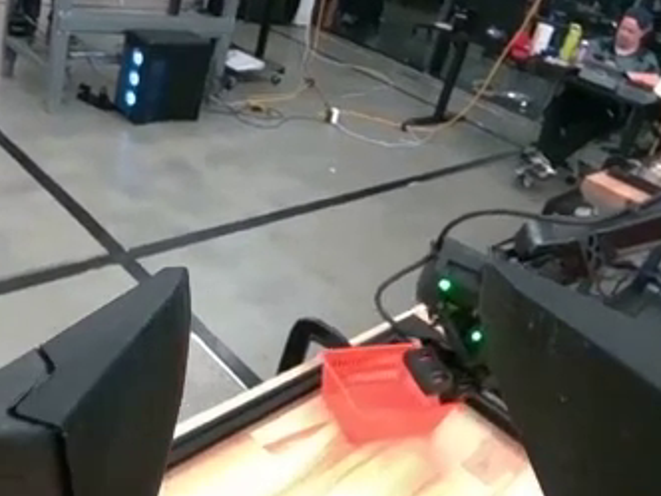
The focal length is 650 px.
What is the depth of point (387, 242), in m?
3.309
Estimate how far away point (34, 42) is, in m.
4.060
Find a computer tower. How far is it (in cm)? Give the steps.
Location: (164, 68)
Endpoints: (155, 120), (171, 32)
Size in pixels = √((171 − 155)² + (120 − 32)²) = 89 px
Actual size ≈ 53.7 cm
Depth = focal length × actual size / size in pixels = 650 × 53.7 / 89 = 392.2 cm
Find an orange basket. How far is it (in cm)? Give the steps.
Location: (381, 407)
Endpoints: (378, 347), (390, 436)
Size in pixels = √((390 − 378)² + (436 − 347)²) = 90 px
Actual size ≈ 11.3 cm
Depth = focal length × actual size / size in pixels = 650 × 11.3 / 90 = 81.6 cm
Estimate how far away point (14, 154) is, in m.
3.186
